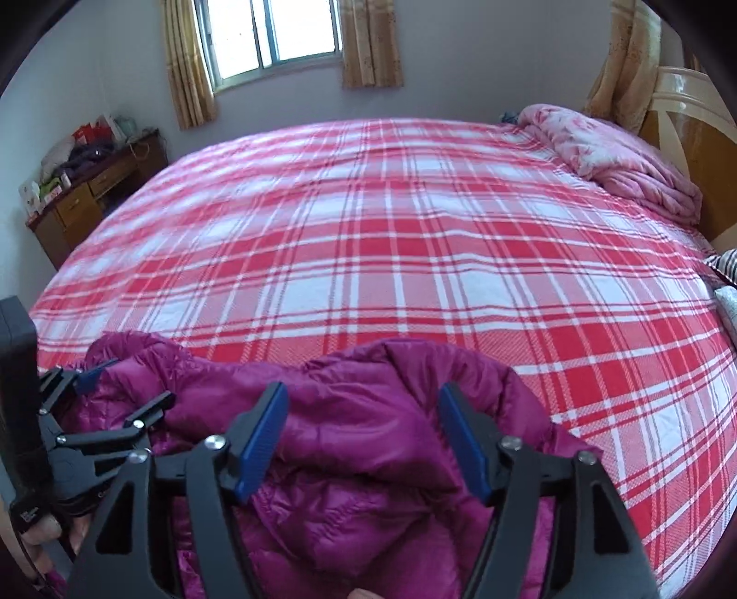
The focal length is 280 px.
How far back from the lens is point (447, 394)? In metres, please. About 0.102 m
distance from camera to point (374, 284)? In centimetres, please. About 25.5 cm
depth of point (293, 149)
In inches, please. About 25.7 in
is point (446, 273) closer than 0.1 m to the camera No
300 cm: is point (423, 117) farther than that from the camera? No
